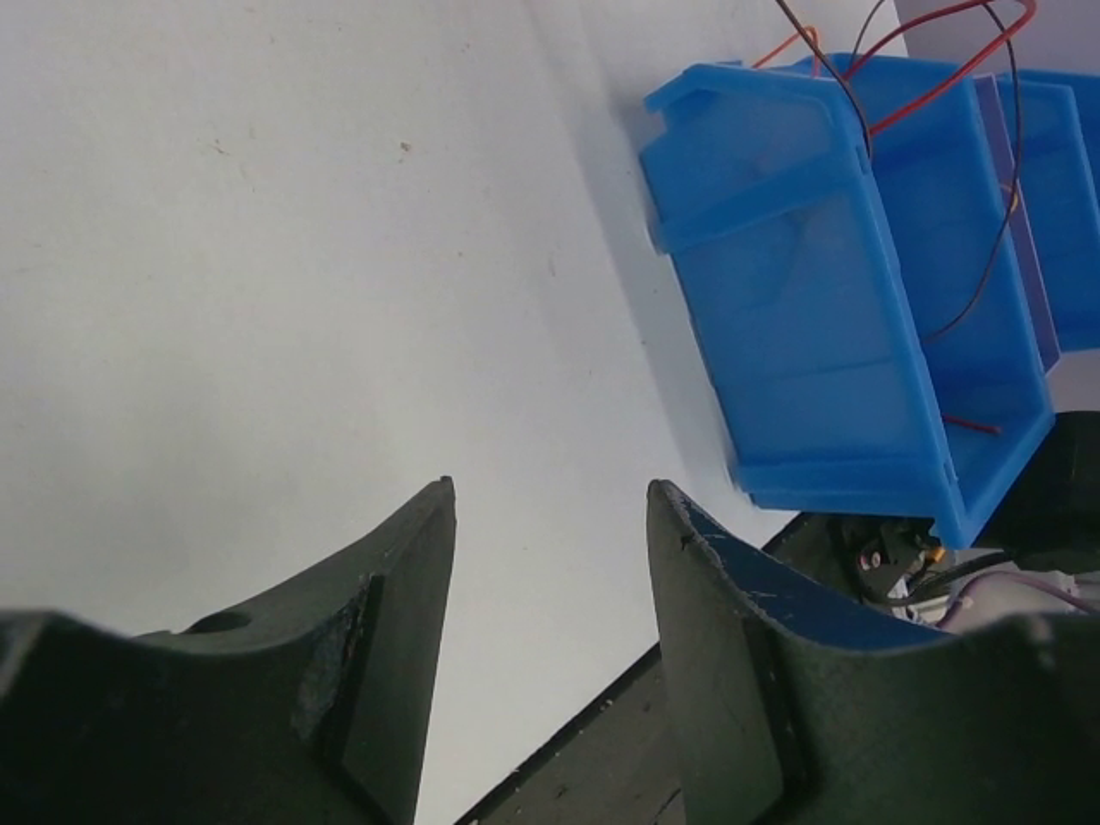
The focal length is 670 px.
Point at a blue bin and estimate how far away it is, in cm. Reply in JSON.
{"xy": [808, 317], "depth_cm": 30.9}
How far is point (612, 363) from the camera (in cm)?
32.5
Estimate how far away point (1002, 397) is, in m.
0.385
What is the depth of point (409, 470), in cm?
25.4
